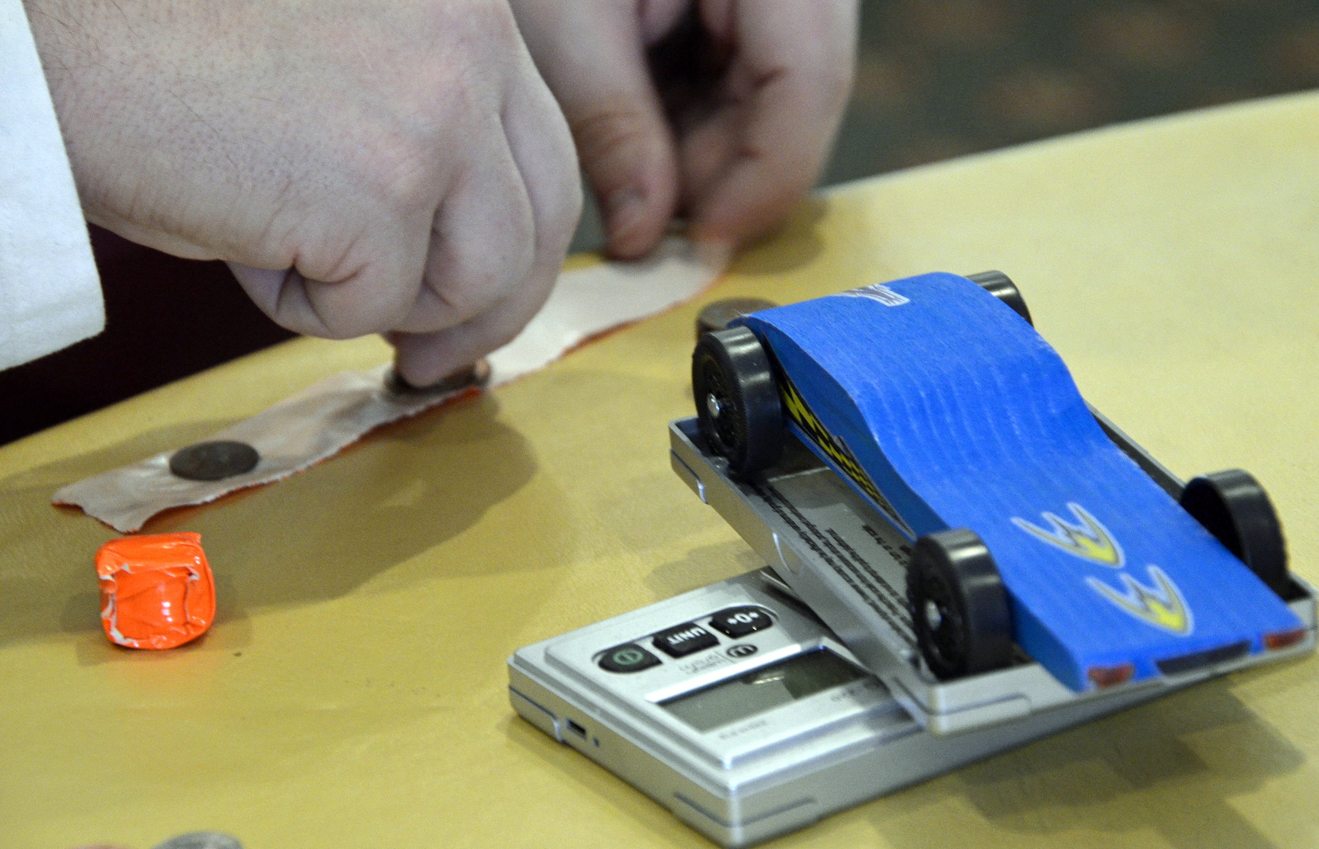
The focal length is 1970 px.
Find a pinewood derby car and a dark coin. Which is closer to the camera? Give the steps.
Pinewood derby car: pixel (998, 484), depth ≈ 38.4 cm
Dark coin: pixel (443, 383), depth ≈ 53.5 cm
Comparison: 38.4 < 53.5
Answer: pinewood derby car
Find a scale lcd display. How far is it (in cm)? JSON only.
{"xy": [762, 690], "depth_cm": 38.2}
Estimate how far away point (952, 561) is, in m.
0.351
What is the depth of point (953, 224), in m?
0.640
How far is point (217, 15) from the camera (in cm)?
42.6
